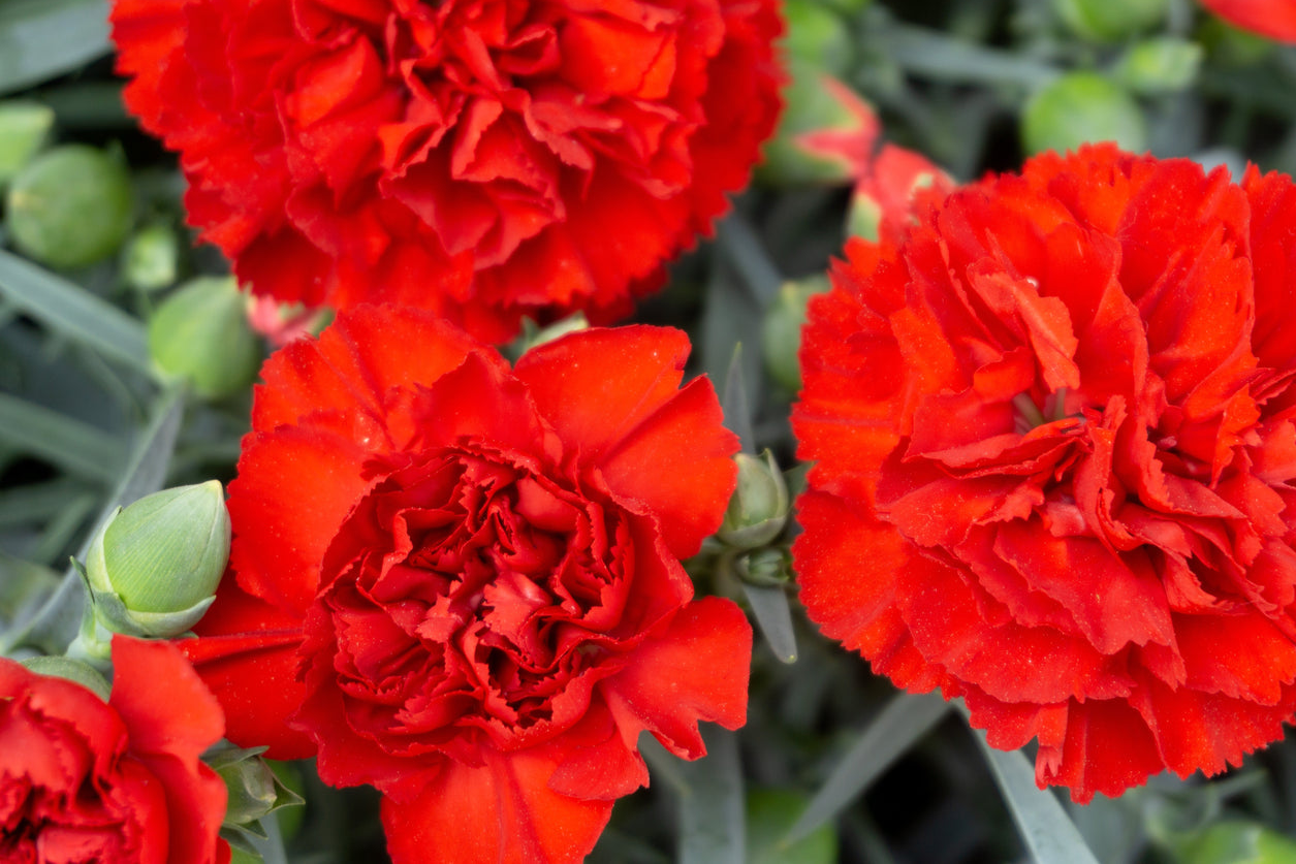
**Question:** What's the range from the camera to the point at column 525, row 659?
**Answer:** 14.2 cm

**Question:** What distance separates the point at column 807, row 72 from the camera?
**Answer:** 21.1 cm

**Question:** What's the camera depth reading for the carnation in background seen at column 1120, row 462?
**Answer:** 14.6 cm

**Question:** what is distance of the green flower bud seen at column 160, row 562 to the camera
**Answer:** 14.4 cm

